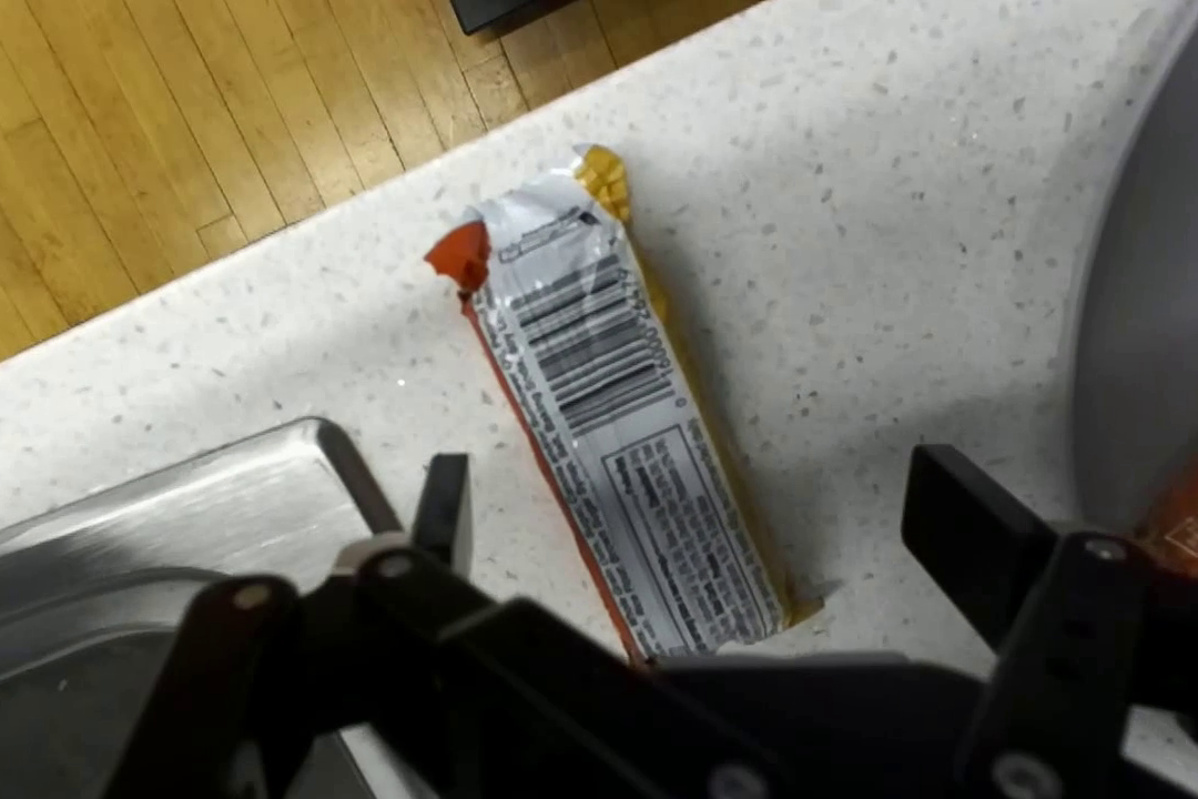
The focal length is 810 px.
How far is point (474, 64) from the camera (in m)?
0.990
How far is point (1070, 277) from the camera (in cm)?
17.6
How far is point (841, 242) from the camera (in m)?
0.179
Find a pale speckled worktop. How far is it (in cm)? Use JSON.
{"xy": [851, 276], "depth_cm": 18.0}
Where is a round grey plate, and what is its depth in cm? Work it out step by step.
Position in the image: (1173, 289)
Endpoints: (1147, 510), (1173, 61)
Size in the image = √((1173 − 1147)² + (510 − 61)²) = 450 px
Physical size ≈ 9.5 cm
Depth = focal length × physical size / size in the image = 810 × 9.5 / 450 = 17.1 cm
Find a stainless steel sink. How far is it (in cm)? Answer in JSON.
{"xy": [209, 487], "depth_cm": 21.0}
